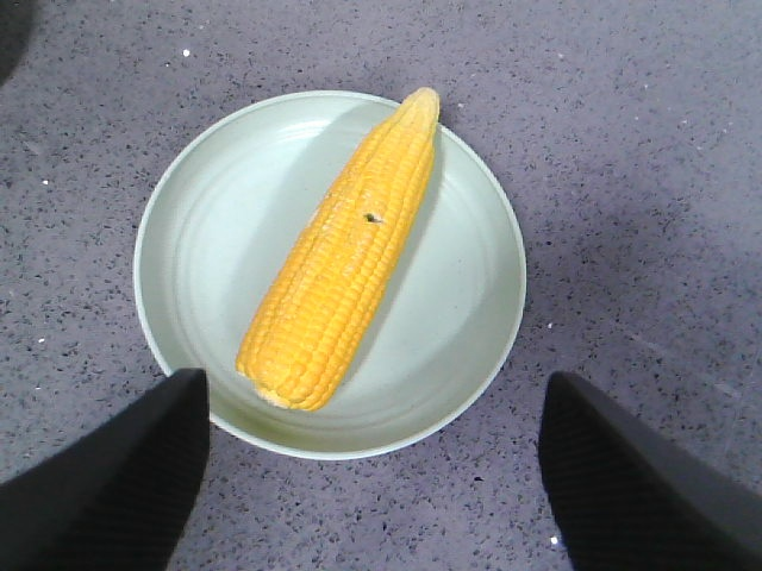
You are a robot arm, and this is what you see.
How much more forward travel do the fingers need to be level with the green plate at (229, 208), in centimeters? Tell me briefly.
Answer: 18.8 cm from the fingertips.
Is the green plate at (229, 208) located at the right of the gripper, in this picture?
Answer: No
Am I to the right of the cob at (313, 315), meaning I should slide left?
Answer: Yes
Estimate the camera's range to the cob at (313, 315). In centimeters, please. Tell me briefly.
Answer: 24.9 cm.
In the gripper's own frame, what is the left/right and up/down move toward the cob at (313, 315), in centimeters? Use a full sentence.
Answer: Move the gripper 2.8 cm to the left and 4.0 cm down.
